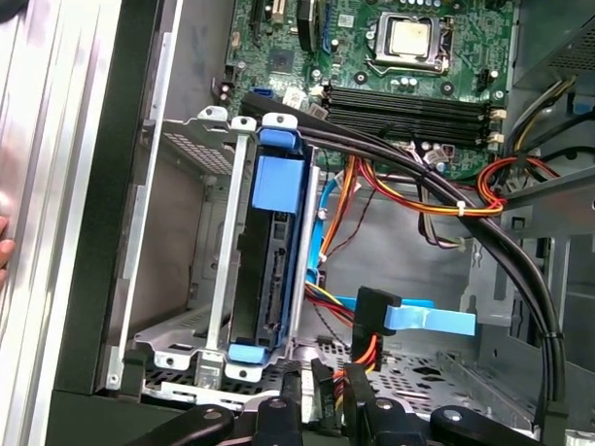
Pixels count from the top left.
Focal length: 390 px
How far is the metal drive cage at <198, 279> from where the picture was taken? Give it in m.
0.337

Please report the distance between the lens and the disk at <276, 252>. Give it in m.
0.190

Give the depth of pixel <588, 411> relative to the camera. Give it in m.
0.183

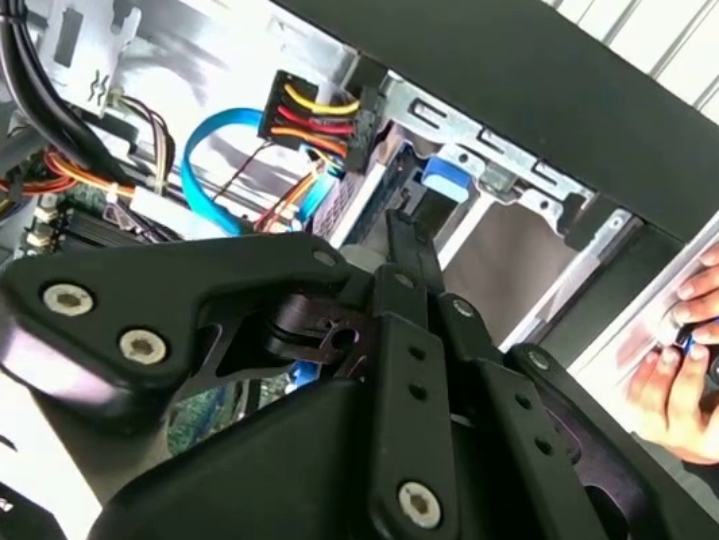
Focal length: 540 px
How far is the table at <700, 38> from where the picture was taken? Give it in m.
0.314

Please report the distance between the lens and the black case at <536, 53>. Give it in m.
0.152

Give the depth of the disk at <449, 180> relative to the camera. Give it in m.
0.182

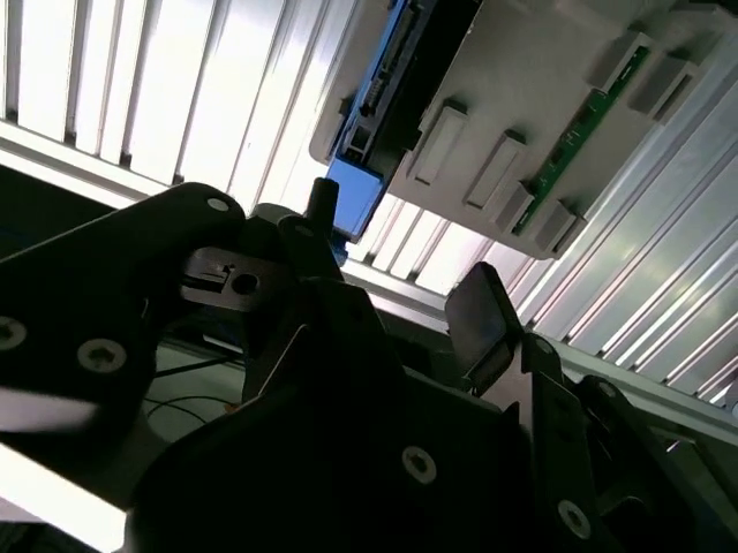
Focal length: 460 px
How far is the stand at <542, 104> from where the picture was taken? Give it in m.
0.300

Please report the distance between the lens and pixel <660, 40>. Give it in m.
0.279

Give the depth of pixel <486, 95> relative to the camera. Give it in m.
0.297

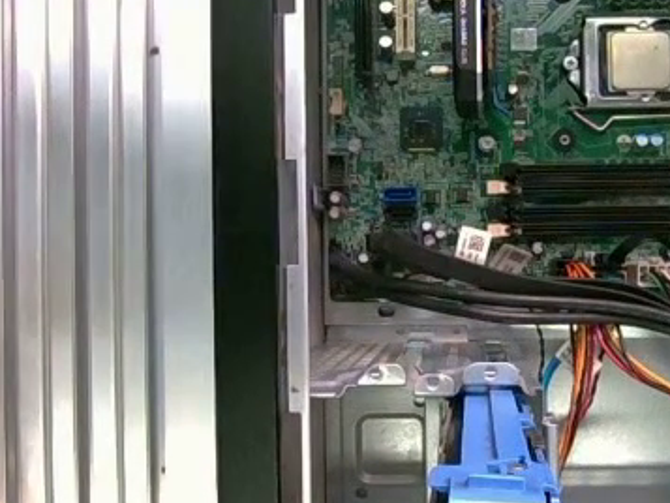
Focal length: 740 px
How far is the ribbed table at <64, 175> from where the picture was taken? Give it in m.
0.423

Please report the distance between the lens and pixel <515, 156>. Give it in m.
0.361

Give the depth of pixel <518, 59> relative to the camera. Give it in m.
0.362

